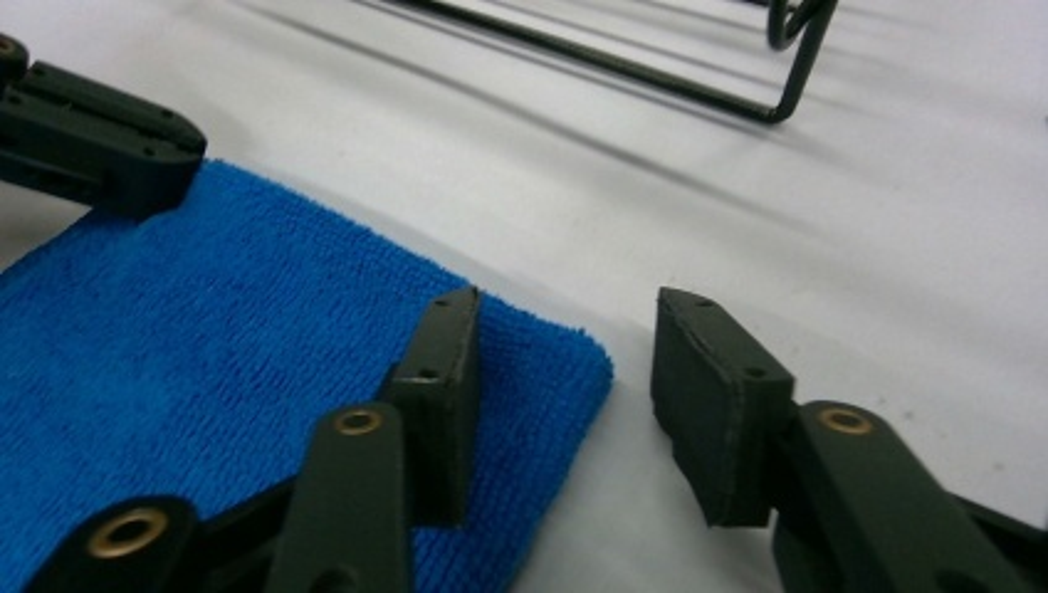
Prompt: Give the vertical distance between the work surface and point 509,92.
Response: 0.0cm

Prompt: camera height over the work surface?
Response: 11.1cm

